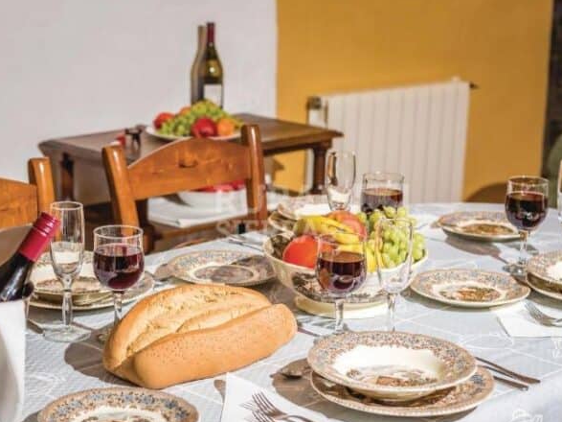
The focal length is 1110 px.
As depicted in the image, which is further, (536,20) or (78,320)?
(536,20)

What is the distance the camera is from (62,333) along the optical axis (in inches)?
63.2

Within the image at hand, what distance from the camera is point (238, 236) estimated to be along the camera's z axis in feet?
7.06

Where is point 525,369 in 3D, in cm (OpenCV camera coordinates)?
(33, 21, 150)

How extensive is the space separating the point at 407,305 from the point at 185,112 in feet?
4.94

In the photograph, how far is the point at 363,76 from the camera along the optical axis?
416cm

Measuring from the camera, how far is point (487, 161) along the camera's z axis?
4847 mm

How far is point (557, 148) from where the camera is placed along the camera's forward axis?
364 cm

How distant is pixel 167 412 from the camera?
132 centimetres

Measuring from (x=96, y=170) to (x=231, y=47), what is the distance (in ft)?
2.04

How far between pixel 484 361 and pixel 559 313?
0.90 feet

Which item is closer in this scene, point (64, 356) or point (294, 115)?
point (64, 356)

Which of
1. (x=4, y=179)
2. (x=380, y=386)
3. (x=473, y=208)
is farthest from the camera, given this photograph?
(x=473, y=208)

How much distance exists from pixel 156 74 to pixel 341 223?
1734 mm

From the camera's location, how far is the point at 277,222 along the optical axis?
7.04ft

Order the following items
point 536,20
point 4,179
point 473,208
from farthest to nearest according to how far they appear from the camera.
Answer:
point 536,20 → point 473,208 → point 4,179

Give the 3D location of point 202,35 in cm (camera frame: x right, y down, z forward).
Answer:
(-24, -54, 340)

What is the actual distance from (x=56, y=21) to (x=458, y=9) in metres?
1.94

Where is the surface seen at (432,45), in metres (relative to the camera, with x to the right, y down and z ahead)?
(0.60, -0.65, 4.41)

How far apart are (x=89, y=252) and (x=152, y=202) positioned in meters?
1.28

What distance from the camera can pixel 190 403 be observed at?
1.35 m

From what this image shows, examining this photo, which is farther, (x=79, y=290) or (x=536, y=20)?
(x=536, y=20)

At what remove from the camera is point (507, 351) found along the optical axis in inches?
61.7
